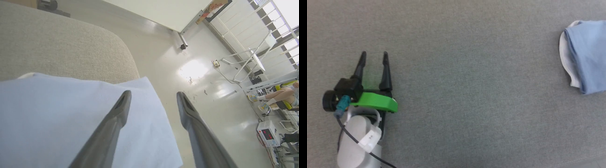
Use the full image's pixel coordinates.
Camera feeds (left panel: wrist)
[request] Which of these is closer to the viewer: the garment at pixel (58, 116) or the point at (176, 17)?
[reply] the garment at pixel (58, 116)
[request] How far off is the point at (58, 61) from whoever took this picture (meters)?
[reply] 0.191 meters
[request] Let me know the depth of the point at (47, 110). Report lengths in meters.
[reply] 0.148 meters
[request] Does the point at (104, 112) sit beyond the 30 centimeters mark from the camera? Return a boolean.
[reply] false
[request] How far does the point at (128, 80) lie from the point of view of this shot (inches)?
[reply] 10.9 inches
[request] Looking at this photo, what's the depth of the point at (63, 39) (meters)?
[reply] 0.218 meters
